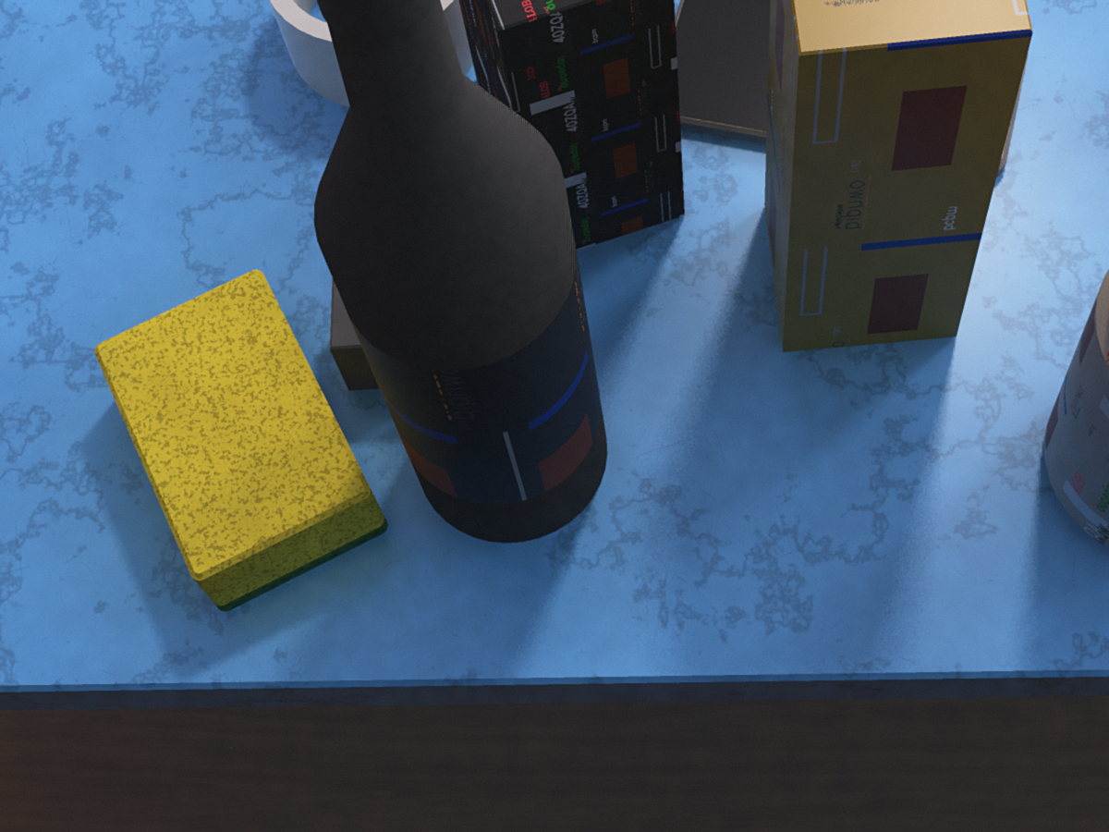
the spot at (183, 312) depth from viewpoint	679 millimetres.
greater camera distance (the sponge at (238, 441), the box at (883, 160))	The sponge.
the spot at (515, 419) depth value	570 millimetres.
